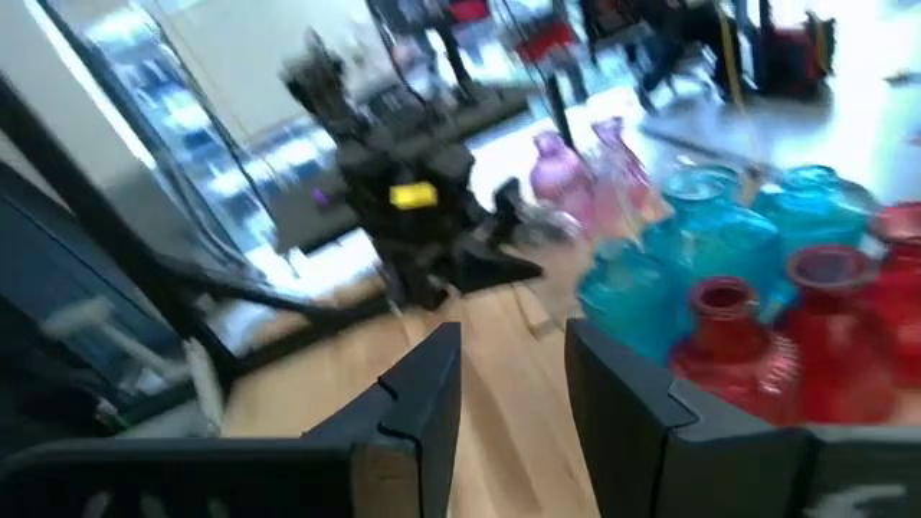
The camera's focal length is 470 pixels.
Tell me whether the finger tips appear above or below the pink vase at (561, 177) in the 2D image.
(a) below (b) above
(a) below
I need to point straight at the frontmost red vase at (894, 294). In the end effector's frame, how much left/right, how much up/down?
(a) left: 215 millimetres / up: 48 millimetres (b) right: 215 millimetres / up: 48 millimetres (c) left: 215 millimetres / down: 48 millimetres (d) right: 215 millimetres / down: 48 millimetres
(d) right: 215 millimetres / down: 48 millimetres
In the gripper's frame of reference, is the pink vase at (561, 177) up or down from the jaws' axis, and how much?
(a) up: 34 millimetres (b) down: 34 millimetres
(b) down: 34 millimetres
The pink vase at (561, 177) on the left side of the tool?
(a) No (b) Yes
(a) No
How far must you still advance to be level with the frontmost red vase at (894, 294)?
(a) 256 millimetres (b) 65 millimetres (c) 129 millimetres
(c) 129 millimetres
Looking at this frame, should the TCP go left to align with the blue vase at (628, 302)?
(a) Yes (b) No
(b) No
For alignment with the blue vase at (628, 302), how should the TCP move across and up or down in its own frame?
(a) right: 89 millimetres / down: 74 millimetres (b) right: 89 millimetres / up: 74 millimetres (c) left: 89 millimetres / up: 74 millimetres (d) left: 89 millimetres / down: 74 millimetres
(a) right: 89 millimetres / down: 74 millimetres
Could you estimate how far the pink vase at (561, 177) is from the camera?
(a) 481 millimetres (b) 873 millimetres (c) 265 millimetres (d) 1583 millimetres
(a) 481 millimetres
